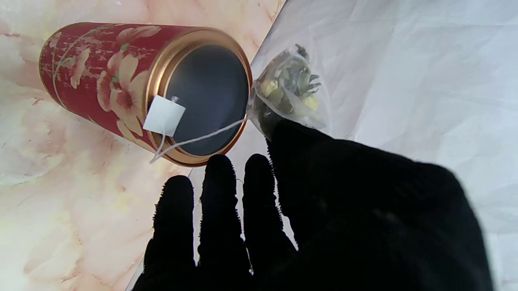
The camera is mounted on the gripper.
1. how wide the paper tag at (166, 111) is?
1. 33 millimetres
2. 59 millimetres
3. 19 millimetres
3. 19 millimetres
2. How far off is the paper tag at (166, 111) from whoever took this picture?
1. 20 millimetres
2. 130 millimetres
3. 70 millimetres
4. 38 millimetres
2. 130 millimetres
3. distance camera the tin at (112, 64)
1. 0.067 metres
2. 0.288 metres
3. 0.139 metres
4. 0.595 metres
3. 0.139 metres
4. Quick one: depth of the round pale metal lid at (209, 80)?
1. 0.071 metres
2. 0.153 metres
2. 0.153 metres
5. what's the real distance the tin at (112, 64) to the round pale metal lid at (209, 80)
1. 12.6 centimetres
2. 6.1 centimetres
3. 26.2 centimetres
2. 6.1 centimetres
